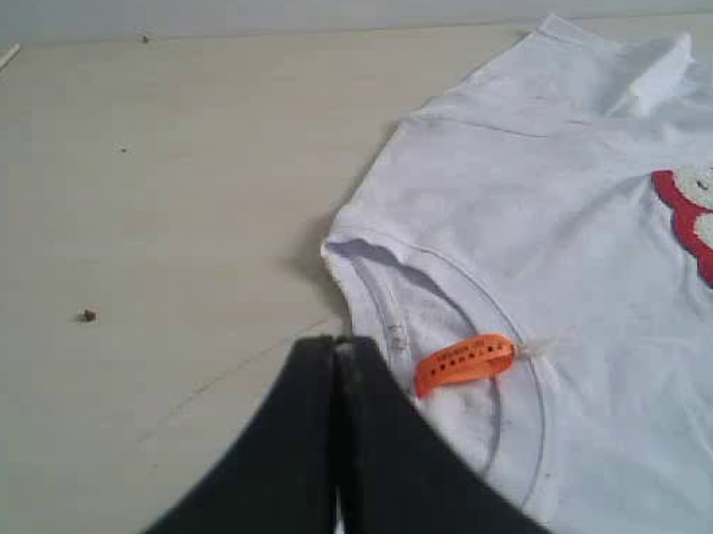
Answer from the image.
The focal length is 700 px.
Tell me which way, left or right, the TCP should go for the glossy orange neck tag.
right

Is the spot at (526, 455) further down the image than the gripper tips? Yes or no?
yes

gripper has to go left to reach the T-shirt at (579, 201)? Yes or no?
no

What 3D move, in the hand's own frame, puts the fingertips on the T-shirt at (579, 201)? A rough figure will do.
right: 0.15 metres; down: 0.08 metres; forward: 0.31 metres

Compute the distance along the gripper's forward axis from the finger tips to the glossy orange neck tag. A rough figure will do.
0.18 metres

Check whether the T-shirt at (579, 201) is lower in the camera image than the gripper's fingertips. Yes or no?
no

